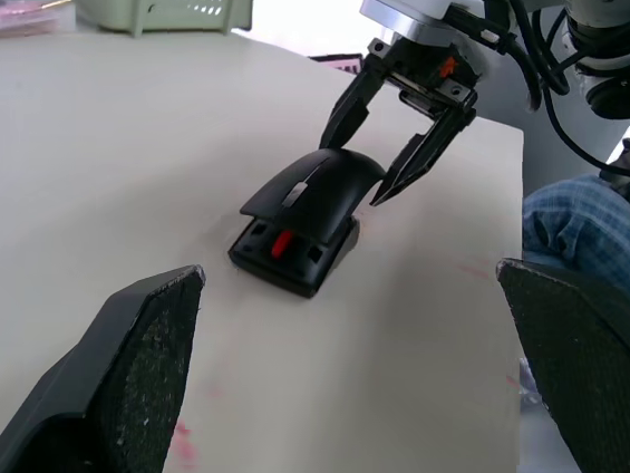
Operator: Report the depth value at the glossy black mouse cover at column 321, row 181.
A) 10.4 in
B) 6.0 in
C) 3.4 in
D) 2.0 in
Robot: A)
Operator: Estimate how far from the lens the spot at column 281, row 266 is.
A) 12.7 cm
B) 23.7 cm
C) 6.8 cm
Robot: B)
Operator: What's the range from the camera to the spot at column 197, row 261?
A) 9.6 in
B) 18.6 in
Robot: A)
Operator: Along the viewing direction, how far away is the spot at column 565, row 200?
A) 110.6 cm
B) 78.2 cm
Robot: B)
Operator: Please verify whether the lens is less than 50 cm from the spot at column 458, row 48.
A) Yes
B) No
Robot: A)
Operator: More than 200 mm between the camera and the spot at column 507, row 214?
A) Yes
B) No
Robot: A)
